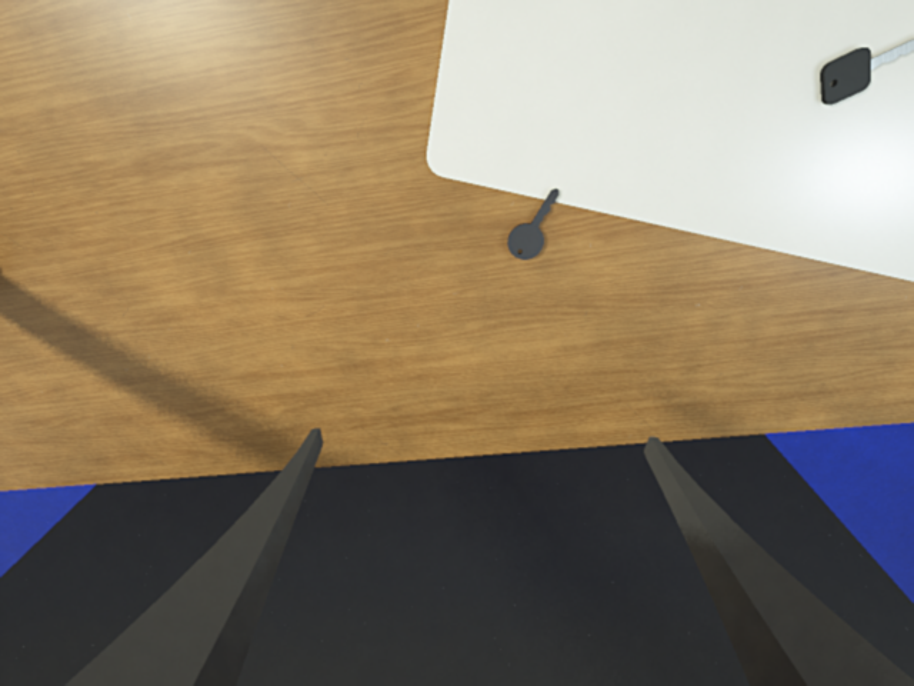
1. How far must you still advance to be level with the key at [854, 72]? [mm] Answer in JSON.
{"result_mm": 190}
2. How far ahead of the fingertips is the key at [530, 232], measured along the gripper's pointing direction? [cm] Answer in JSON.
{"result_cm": 19.5}
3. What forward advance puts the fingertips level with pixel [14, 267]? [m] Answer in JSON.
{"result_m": 0.214}
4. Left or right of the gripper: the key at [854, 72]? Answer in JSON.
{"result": "right"}
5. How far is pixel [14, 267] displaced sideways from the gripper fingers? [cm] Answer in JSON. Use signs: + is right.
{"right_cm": -37.7}
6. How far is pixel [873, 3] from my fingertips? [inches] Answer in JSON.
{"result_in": 12.9}
